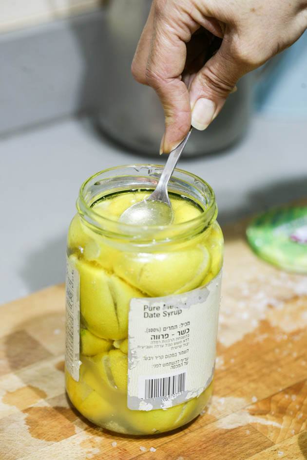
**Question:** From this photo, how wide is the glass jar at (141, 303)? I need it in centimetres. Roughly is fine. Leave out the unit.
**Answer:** 8

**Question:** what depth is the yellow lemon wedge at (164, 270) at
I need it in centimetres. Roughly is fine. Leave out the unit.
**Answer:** 57

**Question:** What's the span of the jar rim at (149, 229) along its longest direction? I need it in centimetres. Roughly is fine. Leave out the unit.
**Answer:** 7

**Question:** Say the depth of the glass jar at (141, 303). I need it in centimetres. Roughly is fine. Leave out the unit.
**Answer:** 57

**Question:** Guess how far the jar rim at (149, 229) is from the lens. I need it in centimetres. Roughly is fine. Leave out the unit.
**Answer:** 56

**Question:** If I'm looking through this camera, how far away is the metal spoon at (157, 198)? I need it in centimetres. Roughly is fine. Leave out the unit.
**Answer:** 62

